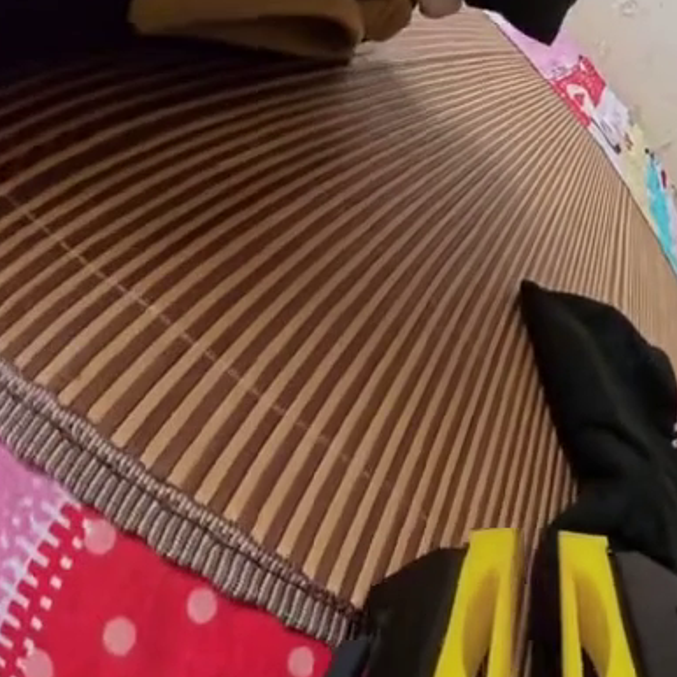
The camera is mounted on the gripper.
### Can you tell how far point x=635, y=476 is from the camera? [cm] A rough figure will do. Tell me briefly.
The z-distance from the camera to point x=635, y=476 is 21 centimetres.

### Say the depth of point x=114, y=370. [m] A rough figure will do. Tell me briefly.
The distance from the camera to point x=114, y=370 is 0.13 metres.

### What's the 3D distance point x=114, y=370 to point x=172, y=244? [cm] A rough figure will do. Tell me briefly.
Measured point to point, point x=114, y=370 and point x=172, y=244 are 5 centimetres apart.

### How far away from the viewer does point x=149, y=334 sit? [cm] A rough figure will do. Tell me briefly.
The distance from the camera to point x=149, y=334 is 14 centimetres.

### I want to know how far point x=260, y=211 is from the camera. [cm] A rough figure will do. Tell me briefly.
Point x=260, y=211 has a depth from the camera of 19 centimetres.

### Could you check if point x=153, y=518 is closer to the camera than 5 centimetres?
no

